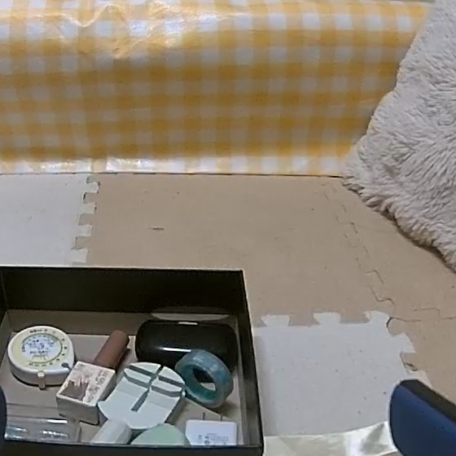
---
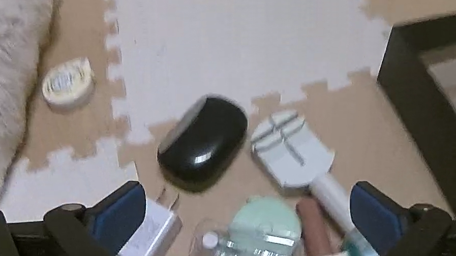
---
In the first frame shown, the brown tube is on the left.
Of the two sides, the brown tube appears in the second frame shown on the right.
